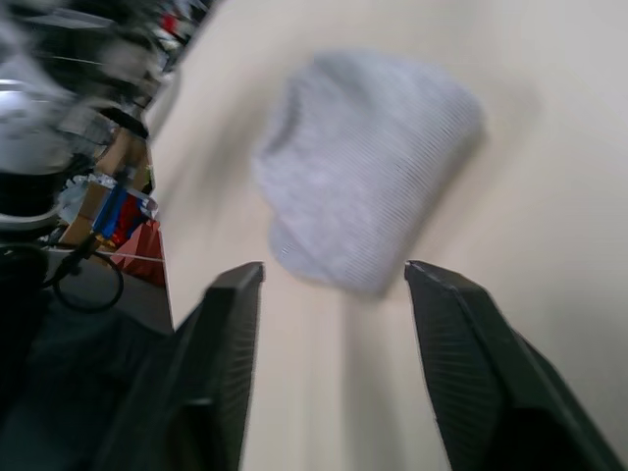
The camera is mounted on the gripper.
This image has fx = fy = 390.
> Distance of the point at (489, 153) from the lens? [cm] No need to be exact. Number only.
14
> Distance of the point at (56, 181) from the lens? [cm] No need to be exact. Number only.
30
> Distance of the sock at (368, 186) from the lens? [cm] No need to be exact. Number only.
15
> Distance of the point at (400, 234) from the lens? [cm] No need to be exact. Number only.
14
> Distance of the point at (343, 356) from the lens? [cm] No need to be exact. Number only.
15
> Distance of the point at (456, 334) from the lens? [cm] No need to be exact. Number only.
7
